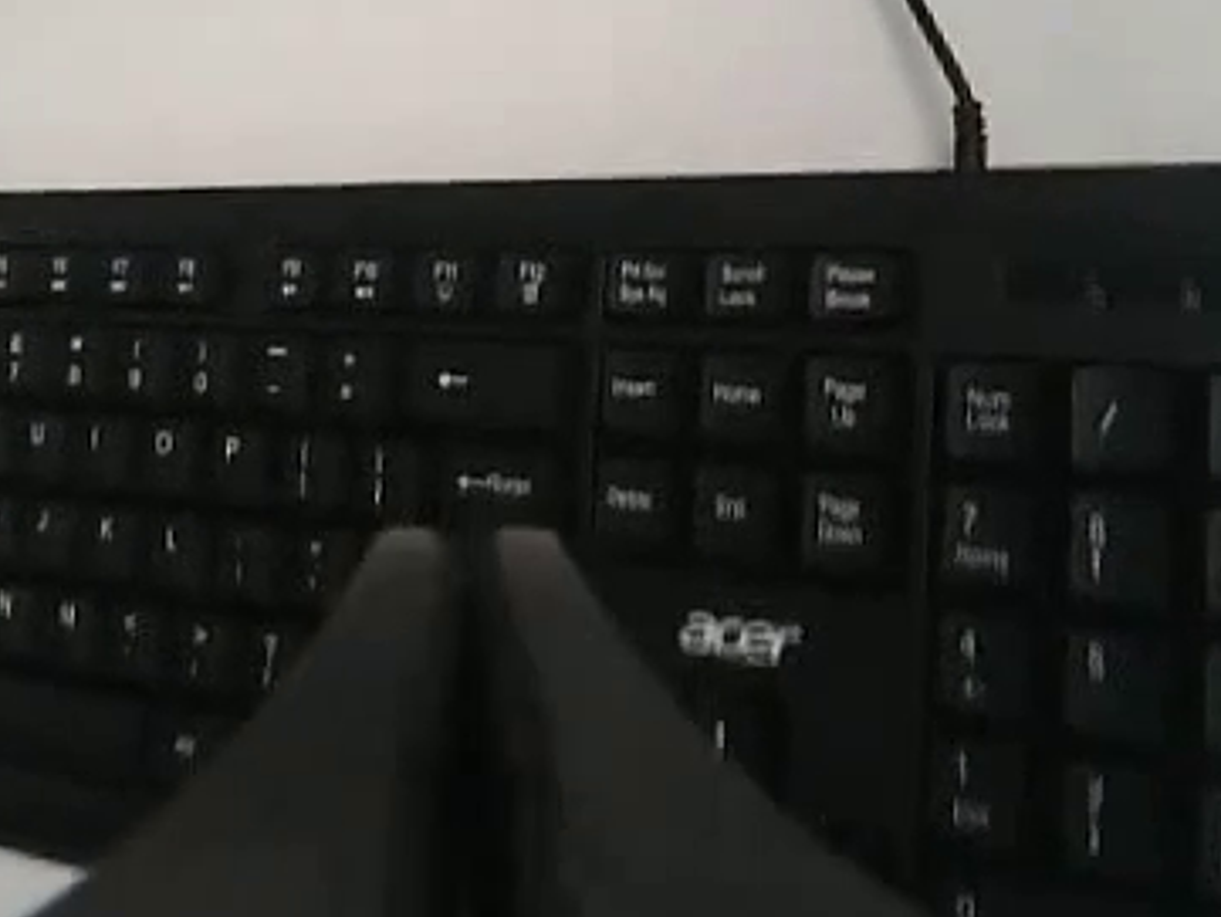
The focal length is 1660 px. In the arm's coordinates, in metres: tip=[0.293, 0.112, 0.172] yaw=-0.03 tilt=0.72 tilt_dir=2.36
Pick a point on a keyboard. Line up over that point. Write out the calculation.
Keyboard: pixel (1063, 519)
Where the gripper would land: (1014, 600)
Error right in the image: about 0.008 m
Error up in the image: about 0.013 m
Image right, in the arm's axes = (cos(yaw), sin(yaw)) = (cos(-0.03), sin(-0.03)) = (1.000, -0.030)
Image up, in the arm's axes = (-sin(yaw), cos(yaw)) = (0.030, 1.000)
Move = error right * image right + error up * image up = 0.008 * (1.000, -0.030) + 0.013 * (0.030, 1.000) = (0.008, 0.013) m
Goal = tip + move = (0.293, 0.112) + (0.008, 0.013) = (0.301, 0.125) m
Length of the move = sqrt(0.008^2 + 0.013^2) = 0.015 m
Lined up before moving (within 0.02 m)? 0.015 < 0.02, so yes
